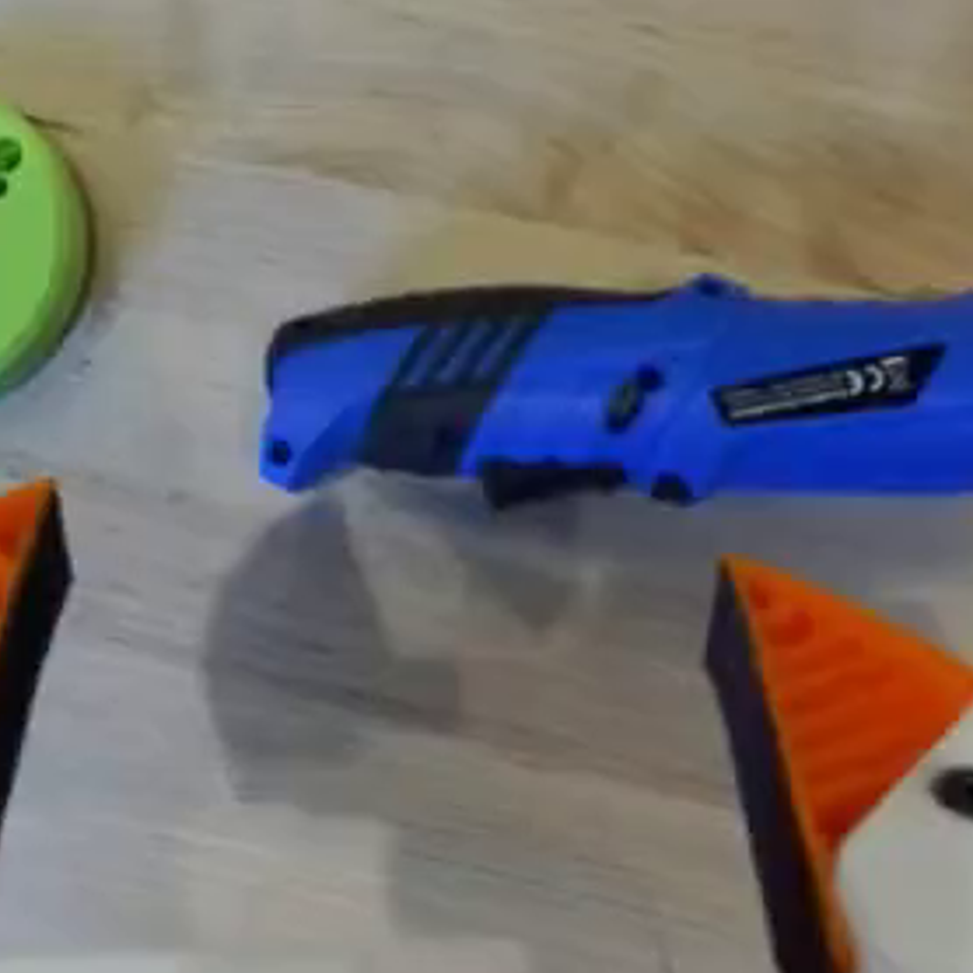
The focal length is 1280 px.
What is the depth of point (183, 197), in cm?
35.1
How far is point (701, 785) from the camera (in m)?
0.32
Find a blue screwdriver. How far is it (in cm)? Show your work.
Location: (687, 393)
Opposite edges: (752, 292), (752, 491)
Apparent size = 491 − 292 = 199 px
Actual size ≈ 4.7 cm
Distance = focal length × actual size ÷ apparent size = 1280 × 4.7 ÷ 199 = 30.2 cm
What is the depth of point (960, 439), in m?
0.28
